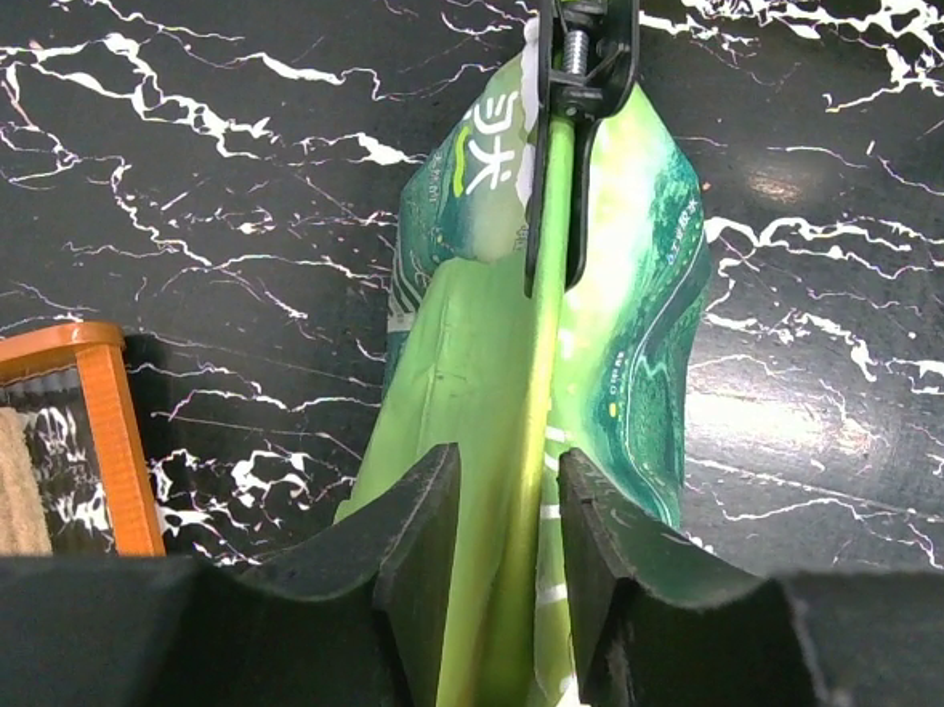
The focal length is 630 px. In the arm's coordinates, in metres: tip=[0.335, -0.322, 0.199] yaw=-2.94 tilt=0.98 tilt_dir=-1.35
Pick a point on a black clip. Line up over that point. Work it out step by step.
Black clip: pixel (588, 95)
Where the gripper would land: (507, 463)
Gap right in the picture ≈ 0.020 m
Gap up in the picture ≈ 0.092 m
Picture right, in the arm's axes = (cos(yaw), sin(yaw)) = (cos(-2.94), sin(-2.94)) = (-0.980, -0.200)
Picture up, in the arm's axes = (-sin(yaw), cos(yaw)) = (0.200, -0.980)
Move = gap right · picture right + gap up · picture up = 0.020 · (-0.980, -0.200) + 0.092 · (0.200, -0.980) = (-0.001, -0.094) m
New position = tip + move = (0.335, -0.322) + (-0.001, -0.094) = (0.334, -0.416) m
Length of the move = √((-0.001)² + (-0.094)²) = 0.094 m
Lined up already (within 0.02 m)? 0.094 ≥ 0.02, so no
